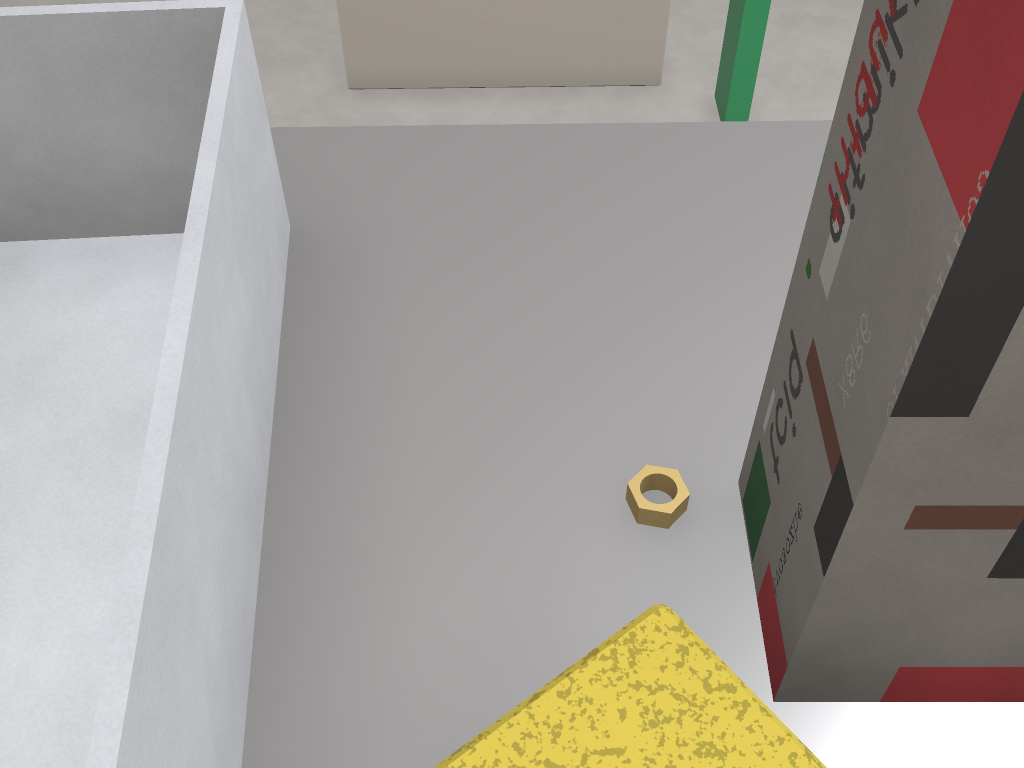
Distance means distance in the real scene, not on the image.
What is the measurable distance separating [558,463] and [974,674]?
0.104 metres

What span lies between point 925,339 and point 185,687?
0.129 meters

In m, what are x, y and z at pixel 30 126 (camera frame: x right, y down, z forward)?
(-0.128, -0.068, 0.294)

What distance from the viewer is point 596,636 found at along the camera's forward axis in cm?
24.3

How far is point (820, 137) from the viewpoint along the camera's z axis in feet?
1.177

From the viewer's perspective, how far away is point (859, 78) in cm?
17.4

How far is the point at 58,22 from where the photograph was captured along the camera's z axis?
0.272 meters

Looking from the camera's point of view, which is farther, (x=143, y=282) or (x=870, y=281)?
(x=143, y=282)

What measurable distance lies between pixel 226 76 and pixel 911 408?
171mm

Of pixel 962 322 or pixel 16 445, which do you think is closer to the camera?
pixel 962 322

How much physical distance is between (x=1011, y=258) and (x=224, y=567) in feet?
0.504

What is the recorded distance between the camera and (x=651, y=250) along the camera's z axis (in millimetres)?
324

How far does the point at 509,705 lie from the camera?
0.233 m

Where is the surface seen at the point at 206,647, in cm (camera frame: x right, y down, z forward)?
(-5.6, 4.8, 20.1)

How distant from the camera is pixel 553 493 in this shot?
10.54 inches

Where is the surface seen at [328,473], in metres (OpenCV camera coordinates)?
(-0.045, 0.022, 0.272)

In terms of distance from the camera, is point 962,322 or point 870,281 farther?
point 870,281

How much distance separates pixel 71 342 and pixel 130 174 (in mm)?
50

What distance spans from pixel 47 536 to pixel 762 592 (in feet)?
0.538

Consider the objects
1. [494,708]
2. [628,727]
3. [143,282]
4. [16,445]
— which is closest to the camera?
[628,727]

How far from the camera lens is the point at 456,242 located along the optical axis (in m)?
0.327

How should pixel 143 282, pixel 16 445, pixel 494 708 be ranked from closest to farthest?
pixel 494 708
pixel 16 445
pixel 143 282

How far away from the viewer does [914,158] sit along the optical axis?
5.90 inches
